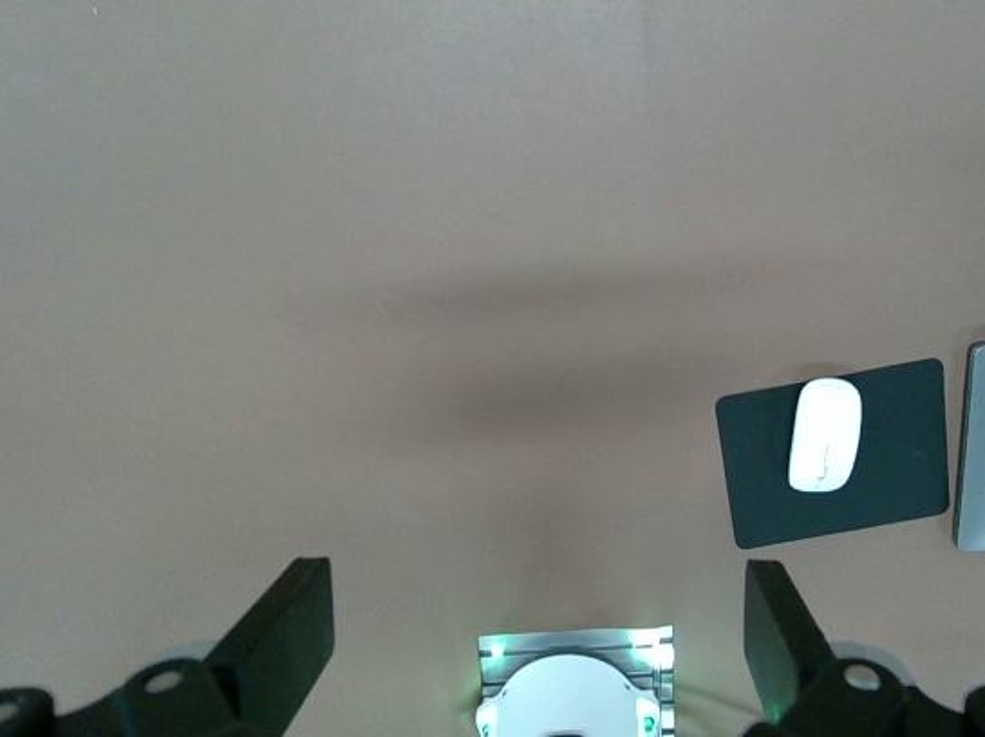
To fit around the mouse, the fingers should spread 5.7 cm.
The depth of the mouse is 61.5 cm.
